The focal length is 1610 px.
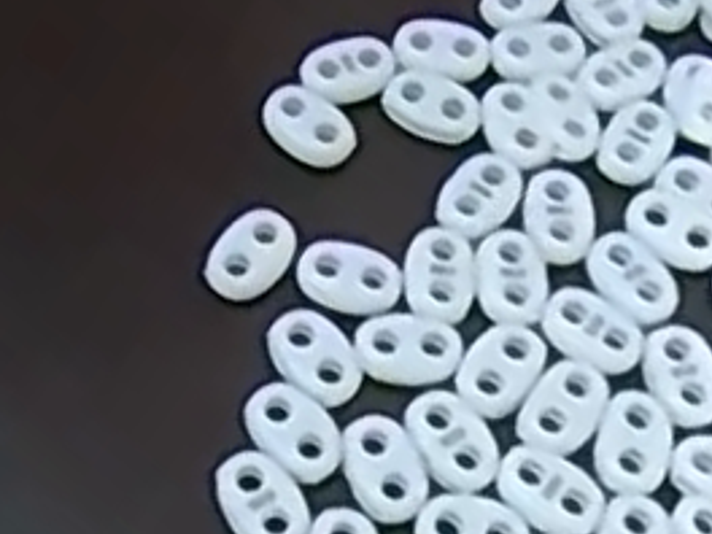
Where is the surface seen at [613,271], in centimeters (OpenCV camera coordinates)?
(5.6, 0.1, 35.6)

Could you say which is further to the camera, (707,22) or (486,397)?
(707,22)

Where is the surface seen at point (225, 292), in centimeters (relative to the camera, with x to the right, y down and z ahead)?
(-2.8, 0.6, 34.5)

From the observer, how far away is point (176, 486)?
1.062ft

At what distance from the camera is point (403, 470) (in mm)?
330

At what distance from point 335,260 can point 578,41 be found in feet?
0.279

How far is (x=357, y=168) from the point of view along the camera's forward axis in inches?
14.39

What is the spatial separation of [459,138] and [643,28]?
57mm

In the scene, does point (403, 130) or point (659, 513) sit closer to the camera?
point (659, 513)

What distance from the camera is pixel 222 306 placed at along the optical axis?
34.5 centimetres

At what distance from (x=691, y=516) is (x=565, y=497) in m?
0.026

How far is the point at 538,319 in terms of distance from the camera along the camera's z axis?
1.145 feet

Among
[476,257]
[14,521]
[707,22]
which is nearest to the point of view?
[14,521]

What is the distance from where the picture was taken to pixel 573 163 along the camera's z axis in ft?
1.212

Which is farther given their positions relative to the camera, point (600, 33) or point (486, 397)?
point (600, 33)

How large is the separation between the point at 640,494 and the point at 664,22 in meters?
0.122

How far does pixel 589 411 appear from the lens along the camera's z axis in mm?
340

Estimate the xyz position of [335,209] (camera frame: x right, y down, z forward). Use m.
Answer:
(-0.005, -0.013, 0.359)

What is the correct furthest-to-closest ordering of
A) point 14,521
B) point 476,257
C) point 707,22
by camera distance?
point 707,22 > point 476,257 > point 14,521

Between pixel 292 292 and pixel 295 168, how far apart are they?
33mm

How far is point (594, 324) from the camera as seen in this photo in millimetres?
350

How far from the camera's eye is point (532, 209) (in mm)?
362
